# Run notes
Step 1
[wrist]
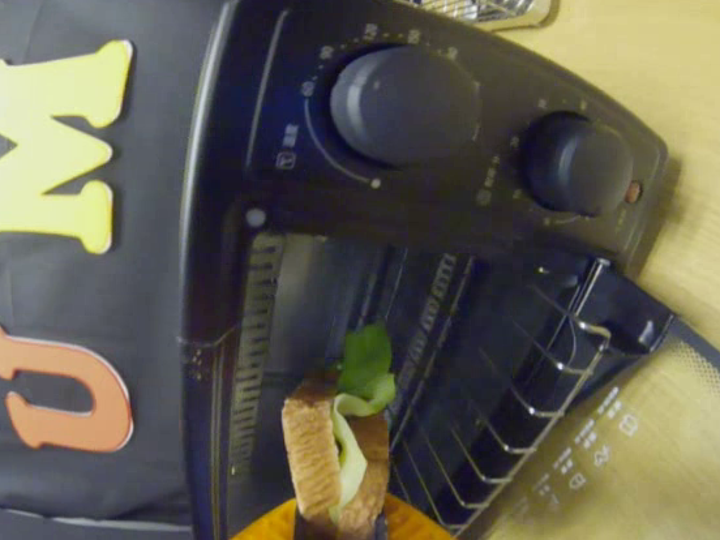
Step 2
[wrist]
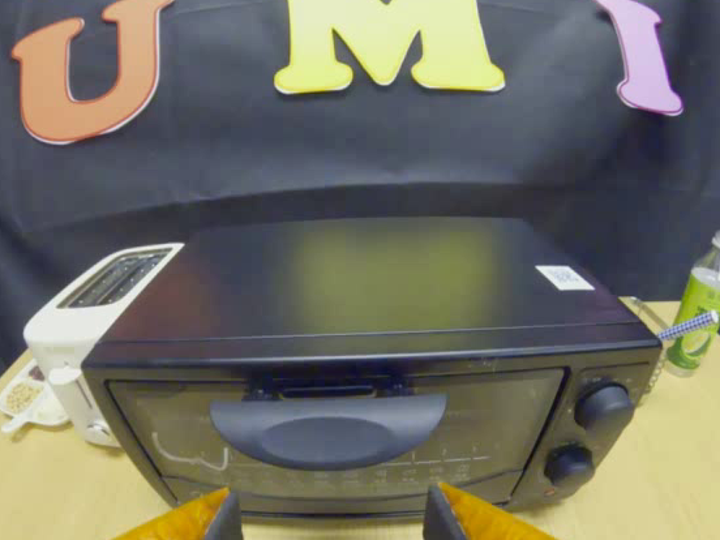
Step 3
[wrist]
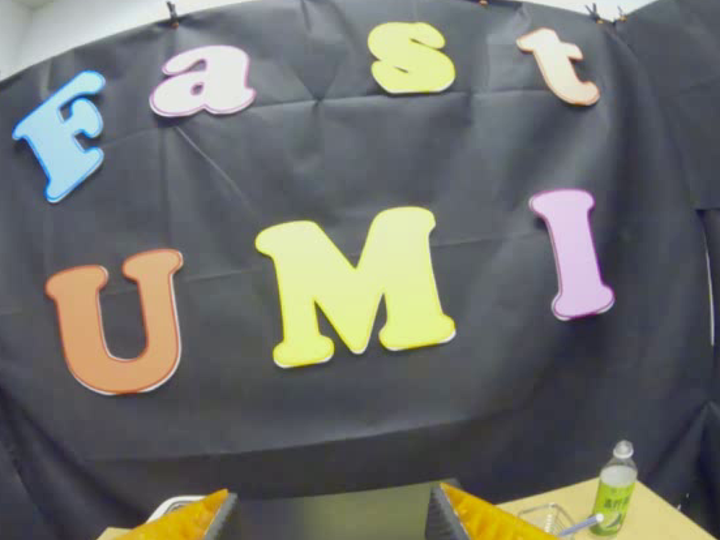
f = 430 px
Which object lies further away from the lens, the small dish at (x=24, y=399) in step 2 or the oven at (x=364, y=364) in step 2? the small dish
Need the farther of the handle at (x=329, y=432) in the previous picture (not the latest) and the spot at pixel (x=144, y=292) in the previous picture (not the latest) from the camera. the spot at pixel (x=144, y=292) in the previous picture (not the latest)
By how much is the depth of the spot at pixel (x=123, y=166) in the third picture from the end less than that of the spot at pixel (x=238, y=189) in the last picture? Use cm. 30.7 centimetres
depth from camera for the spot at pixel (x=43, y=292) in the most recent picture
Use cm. 73.8 centimetres
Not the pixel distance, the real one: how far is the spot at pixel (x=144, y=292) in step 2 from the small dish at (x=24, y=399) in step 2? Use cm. 31.8 centimetres
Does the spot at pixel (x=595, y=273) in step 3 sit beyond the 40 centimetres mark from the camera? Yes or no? yes
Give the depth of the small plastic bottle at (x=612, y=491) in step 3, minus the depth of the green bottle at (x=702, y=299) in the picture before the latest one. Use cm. 8.7 centimetres
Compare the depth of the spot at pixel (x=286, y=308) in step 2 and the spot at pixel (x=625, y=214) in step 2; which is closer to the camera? the spot at pixel (x=286, y=308) in step 2
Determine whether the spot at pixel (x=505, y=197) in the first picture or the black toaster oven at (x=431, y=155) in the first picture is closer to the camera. the black toaster oven at (x=431, y=155) in the first picture
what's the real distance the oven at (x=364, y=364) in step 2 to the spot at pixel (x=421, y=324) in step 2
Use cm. 4.1 centimetres
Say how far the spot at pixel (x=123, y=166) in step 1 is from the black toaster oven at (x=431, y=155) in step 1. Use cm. 55.9 centimetres
